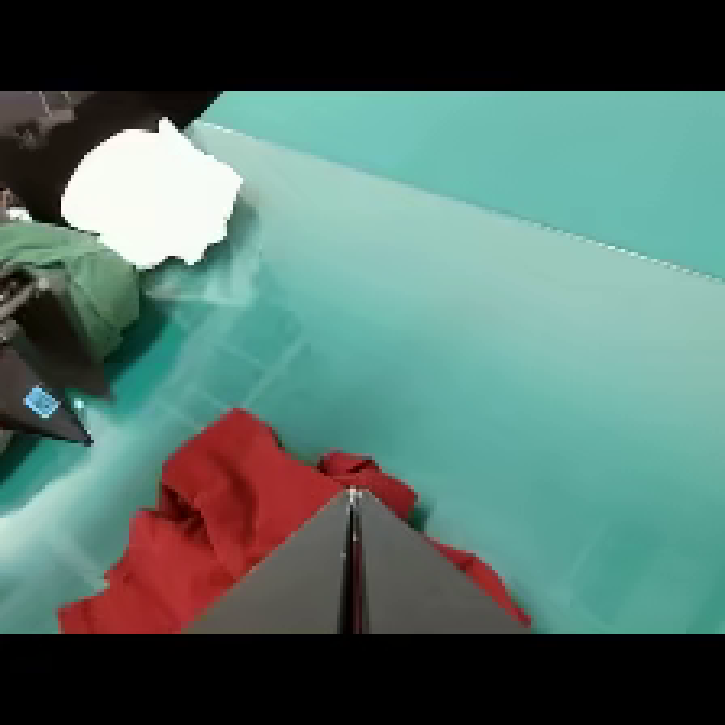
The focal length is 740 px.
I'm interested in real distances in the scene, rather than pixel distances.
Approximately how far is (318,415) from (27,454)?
0.320 meters

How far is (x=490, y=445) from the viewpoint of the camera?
2.022 ft

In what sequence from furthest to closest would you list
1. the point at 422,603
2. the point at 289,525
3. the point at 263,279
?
the point at 263,279 > the point at 289,525 > the point at 422,603

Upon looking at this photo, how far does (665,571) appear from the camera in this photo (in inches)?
20.48

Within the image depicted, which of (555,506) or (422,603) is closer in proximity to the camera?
(422,603)

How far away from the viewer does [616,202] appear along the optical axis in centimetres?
71.3

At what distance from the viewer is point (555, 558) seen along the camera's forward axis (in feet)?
1.803

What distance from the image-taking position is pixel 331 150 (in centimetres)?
89.0

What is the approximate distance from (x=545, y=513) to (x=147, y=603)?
33.2cm

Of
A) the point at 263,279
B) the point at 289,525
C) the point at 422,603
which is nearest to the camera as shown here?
the point at 422,603

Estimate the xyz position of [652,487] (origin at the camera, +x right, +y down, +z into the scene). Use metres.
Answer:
(0.252, 0.063, 0.555)

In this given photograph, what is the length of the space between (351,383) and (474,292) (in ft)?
0.483

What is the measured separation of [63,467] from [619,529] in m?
0.522

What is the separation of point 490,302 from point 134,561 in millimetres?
399

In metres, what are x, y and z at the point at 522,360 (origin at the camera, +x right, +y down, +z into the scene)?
(0.182, -0.037, 0.650)

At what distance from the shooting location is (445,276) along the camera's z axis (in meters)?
0.730

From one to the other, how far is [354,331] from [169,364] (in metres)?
0.201

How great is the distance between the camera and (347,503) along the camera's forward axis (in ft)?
0.520

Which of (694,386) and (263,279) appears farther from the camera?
(263,279)

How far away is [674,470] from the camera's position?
55.6 cm

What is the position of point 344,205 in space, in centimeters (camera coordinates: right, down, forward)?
(3.3, -22.1, 83.0)

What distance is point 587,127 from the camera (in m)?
0.778

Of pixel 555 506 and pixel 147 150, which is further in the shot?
pixel 147 150
